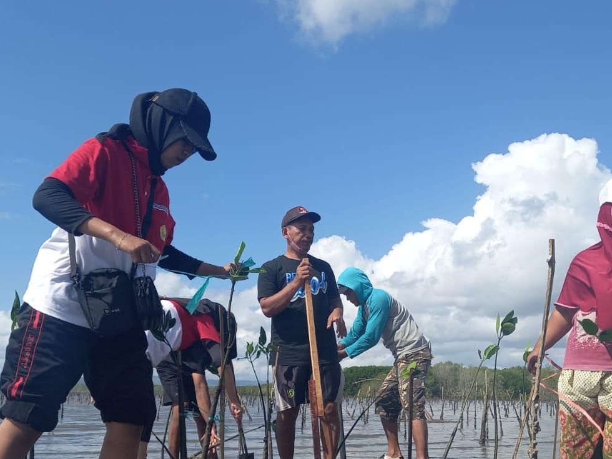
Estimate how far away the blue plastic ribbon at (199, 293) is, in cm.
190.3
